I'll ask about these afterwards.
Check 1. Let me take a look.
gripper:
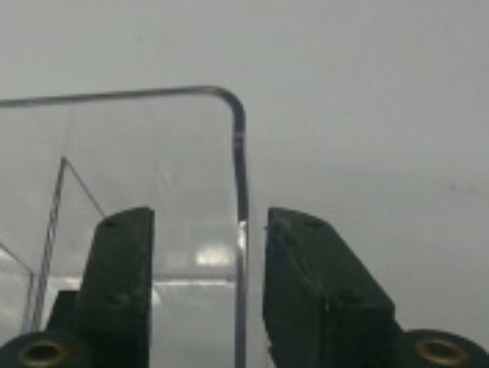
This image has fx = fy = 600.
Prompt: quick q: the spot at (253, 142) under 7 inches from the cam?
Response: No.

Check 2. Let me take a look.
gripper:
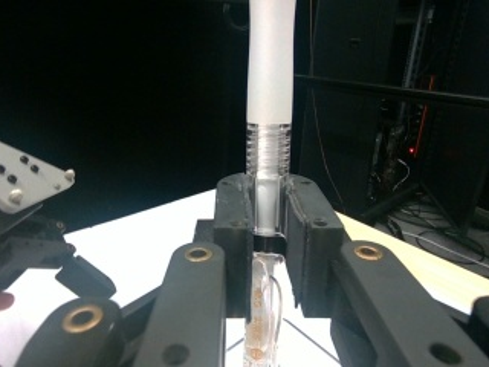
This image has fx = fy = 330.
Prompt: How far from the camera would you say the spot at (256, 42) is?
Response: Approximately 3.8 inches.

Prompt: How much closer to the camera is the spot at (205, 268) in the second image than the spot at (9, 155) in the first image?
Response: 7.1 inches.

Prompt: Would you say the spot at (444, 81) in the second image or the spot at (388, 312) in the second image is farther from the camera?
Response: The spot at (444, 81) in the second image.

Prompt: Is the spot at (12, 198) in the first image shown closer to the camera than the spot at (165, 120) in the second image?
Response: Yes.

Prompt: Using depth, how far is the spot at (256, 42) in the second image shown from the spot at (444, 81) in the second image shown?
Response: Approximately 87.9 inches.

